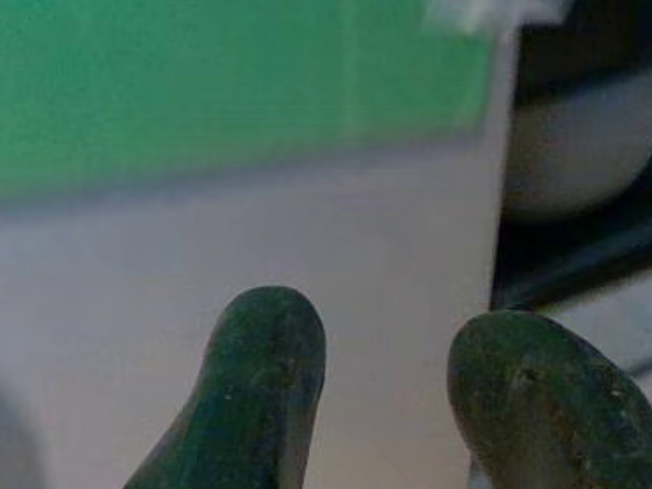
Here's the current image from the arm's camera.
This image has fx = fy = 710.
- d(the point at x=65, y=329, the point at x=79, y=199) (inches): 3
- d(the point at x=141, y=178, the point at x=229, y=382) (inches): 12
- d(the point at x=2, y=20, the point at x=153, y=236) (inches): 5
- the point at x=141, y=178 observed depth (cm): 37
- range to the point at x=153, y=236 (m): 0.39
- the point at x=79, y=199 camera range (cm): 37
